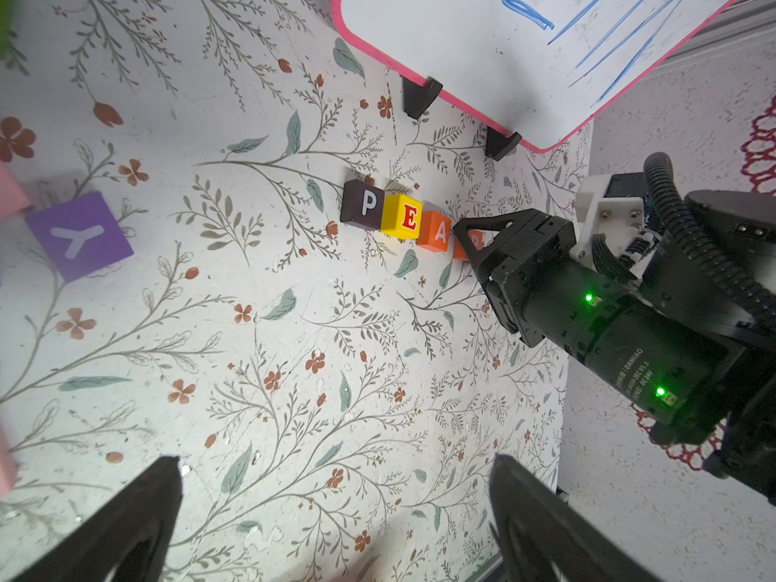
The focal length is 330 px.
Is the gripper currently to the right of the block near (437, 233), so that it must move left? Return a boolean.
false
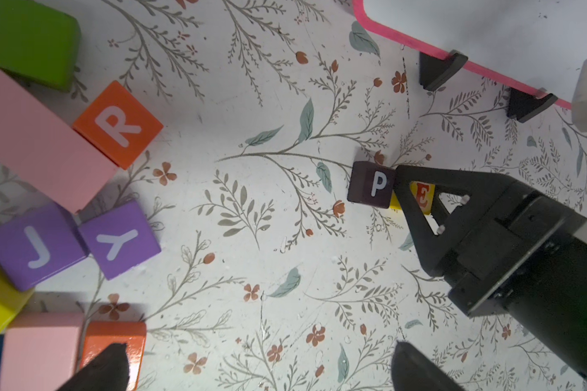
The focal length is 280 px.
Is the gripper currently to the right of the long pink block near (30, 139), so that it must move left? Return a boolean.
true
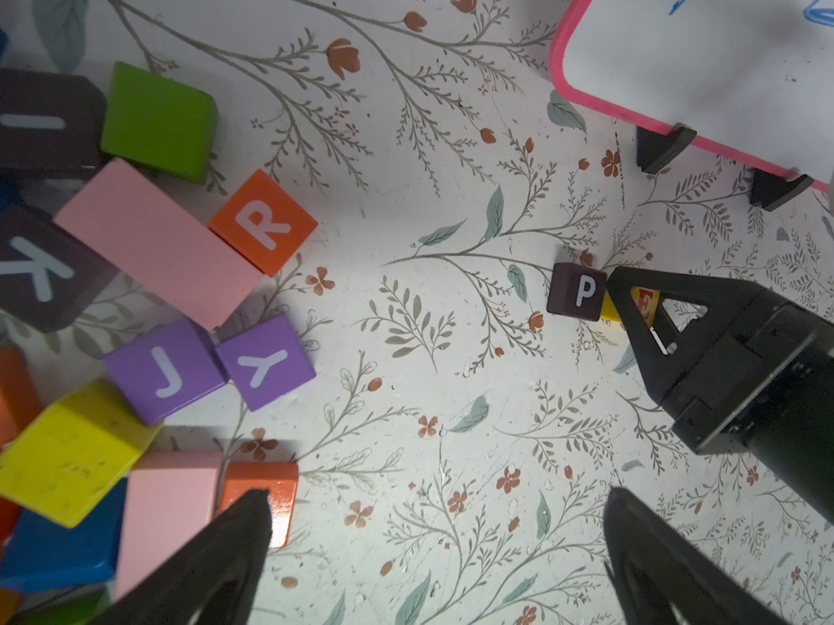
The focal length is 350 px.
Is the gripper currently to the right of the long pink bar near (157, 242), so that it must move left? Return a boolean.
true
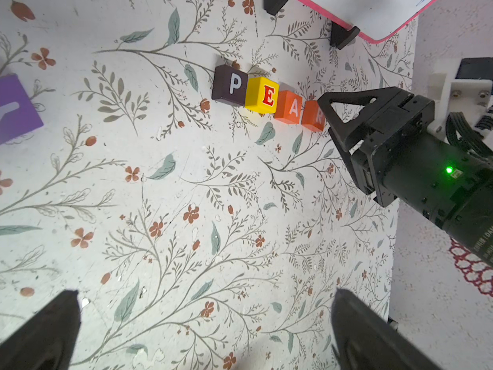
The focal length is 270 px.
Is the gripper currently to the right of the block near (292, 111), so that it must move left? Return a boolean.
false
